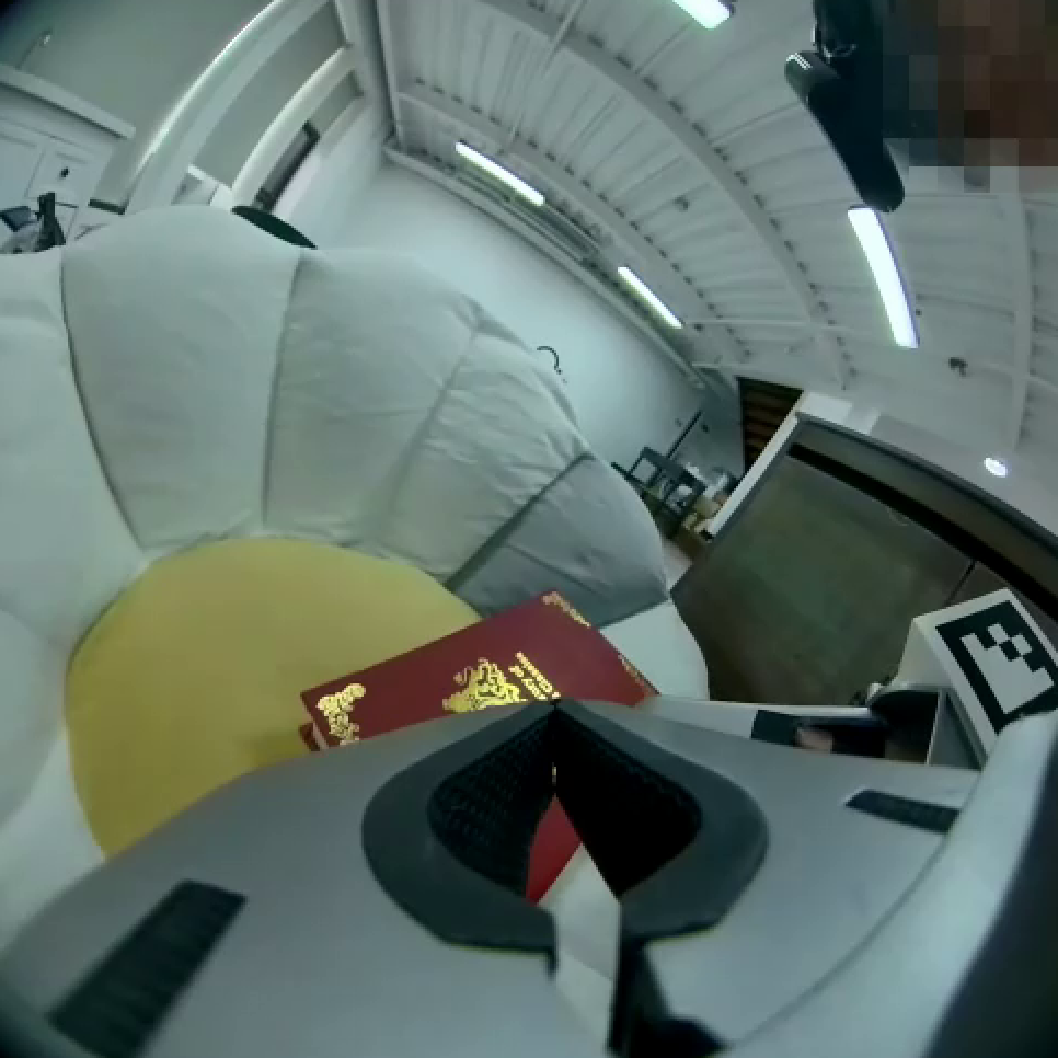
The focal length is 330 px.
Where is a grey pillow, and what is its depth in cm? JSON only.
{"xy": [557, 550], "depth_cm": 41.6}
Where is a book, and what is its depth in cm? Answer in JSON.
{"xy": [491, 682], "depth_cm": 22.7}
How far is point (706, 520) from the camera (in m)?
4.08
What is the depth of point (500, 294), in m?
4.02
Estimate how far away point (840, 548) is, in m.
0.43
